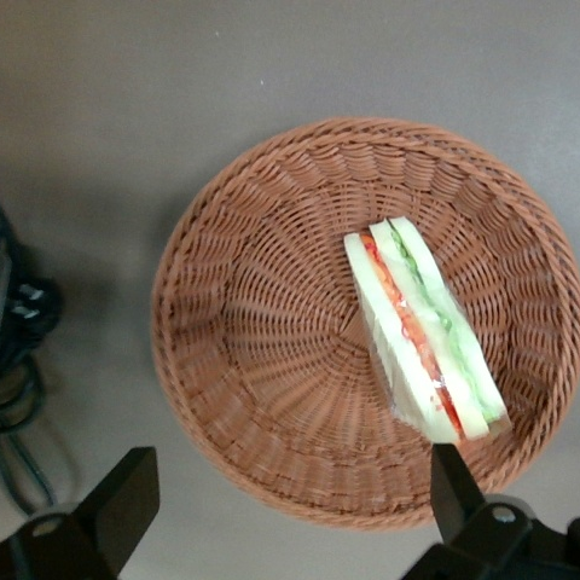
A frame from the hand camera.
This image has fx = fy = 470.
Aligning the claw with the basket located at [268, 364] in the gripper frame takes 5.5 centimetres to the left and 3.4 centimetres down.
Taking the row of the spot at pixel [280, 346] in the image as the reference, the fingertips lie below it.
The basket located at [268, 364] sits 21.0 centimetres from the gripper's fingertips.
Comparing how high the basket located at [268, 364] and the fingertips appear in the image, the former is higher.
